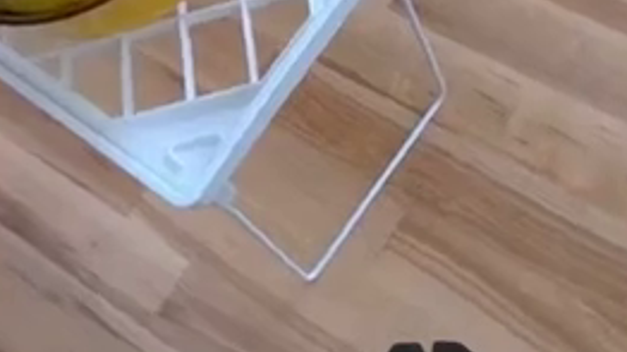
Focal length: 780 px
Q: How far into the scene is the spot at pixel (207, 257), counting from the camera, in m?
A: Roughly 0.425 meters
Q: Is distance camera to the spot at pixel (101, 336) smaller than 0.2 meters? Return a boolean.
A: False
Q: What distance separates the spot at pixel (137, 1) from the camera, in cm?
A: Roughly 24.8 centimeters
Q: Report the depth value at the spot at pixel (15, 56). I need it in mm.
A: Roughly 312 millimeters
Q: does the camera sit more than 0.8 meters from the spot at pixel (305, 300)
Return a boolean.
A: False
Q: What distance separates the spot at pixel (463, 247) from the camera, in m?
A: Roughly 0.388 meters
